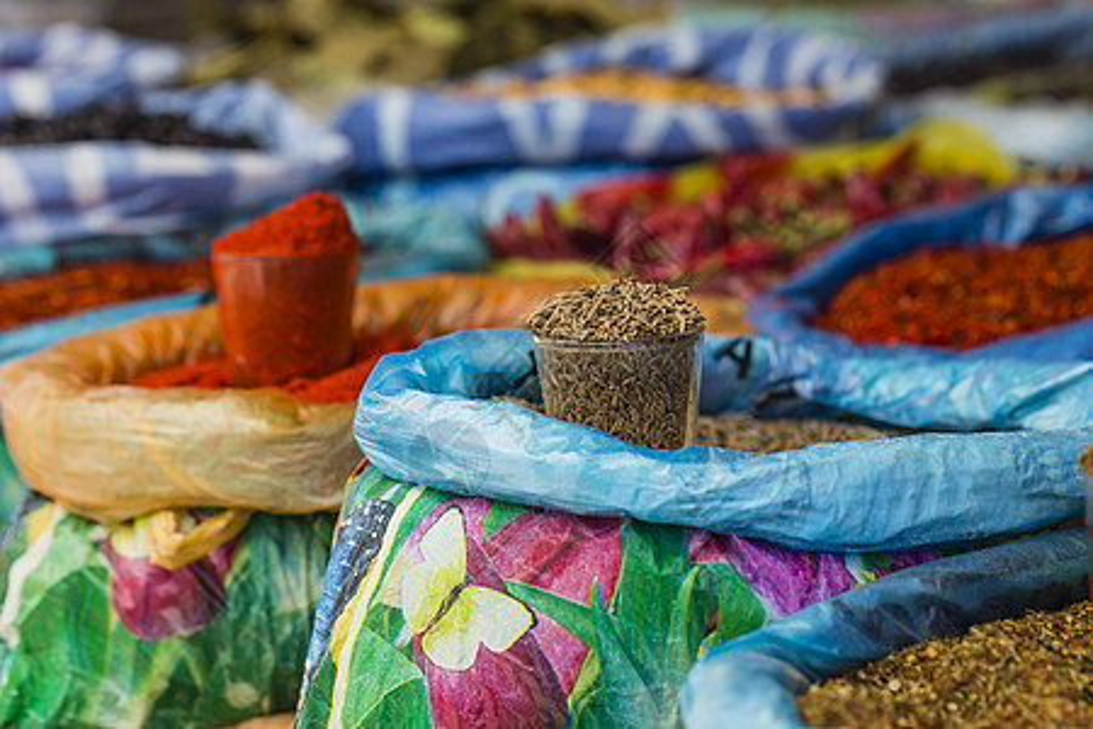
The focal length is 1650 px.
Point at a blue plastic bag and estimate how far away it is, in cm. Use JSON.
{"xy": [620, 122], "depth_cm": 146.4}
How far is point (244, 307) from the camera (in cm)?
85.4
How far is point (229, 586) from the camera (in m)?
0.83
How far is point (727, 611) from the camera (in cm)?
70.5
